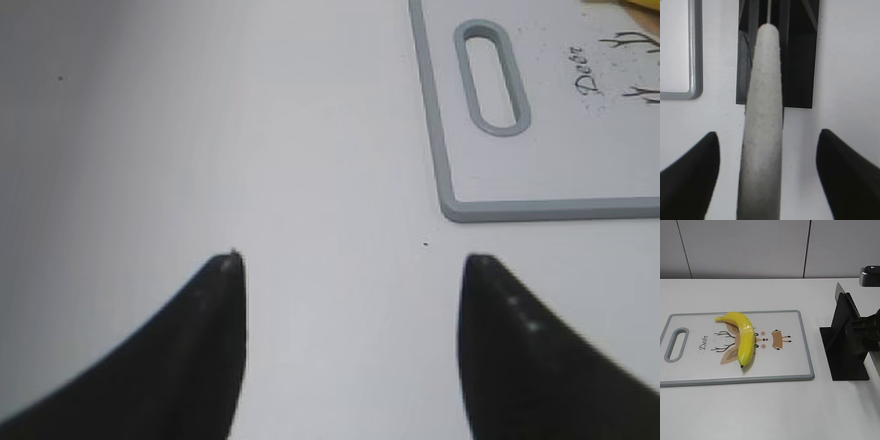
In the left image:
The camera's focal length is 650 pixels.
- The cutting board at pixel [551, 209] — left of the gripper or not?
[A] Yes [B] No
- B
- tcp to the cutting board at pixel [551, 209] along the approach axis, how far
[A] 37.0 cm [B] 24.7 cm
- B
